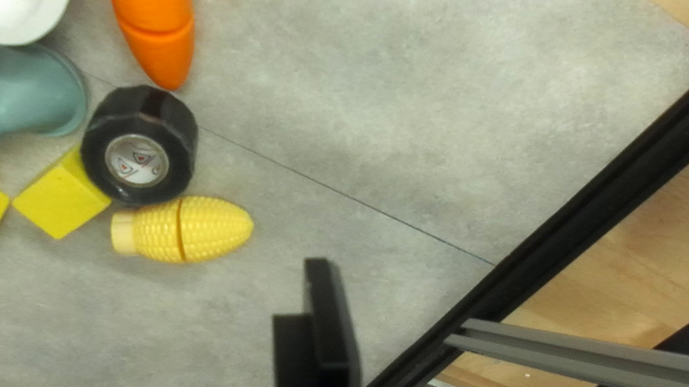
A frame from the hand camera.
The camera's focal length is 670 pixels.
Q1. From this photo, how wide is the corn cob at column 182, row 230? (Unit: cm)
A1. 3.5 cm

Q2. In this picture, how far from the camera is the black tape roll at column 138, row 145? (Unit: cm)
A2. 32.9 cm

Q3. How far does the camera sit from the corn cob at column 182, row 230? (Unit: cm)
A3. 36.2 cm

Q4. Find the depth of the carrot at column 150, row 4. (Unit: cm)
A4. 27.9 cm

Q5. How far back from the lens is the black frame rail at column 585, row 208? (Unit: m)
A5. 0.368 m

